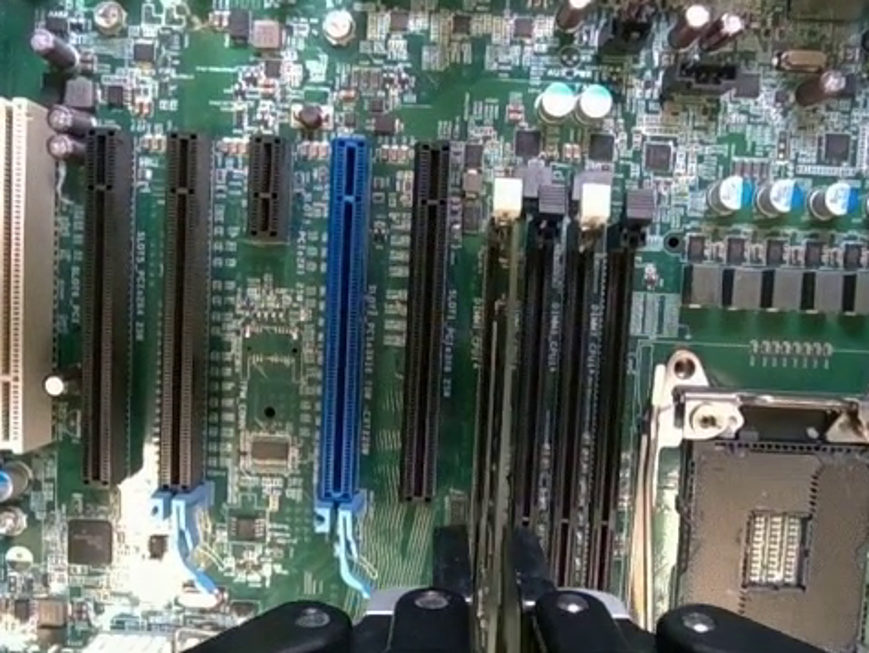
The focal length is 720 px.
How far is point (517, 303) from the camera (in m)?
0.183
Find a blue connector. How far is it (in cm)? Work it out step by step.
Pixel: (341, 320)
Endpoints: (337, 507), (351, 137)
Size in the image = √((351 − 337)² + (507 − 137)²) = 370 px
Real size ≈ 9.1 cm
Distance = focal length × real size ÷ size in the image = 720 × 9.1 ÷ 370 = 17.7 cm
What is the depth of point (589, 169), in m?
0.183
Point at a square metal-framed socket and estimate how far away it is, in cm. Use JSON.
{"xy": [787, 523], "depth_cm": 18.8}
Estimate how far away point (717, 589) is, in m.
0.189
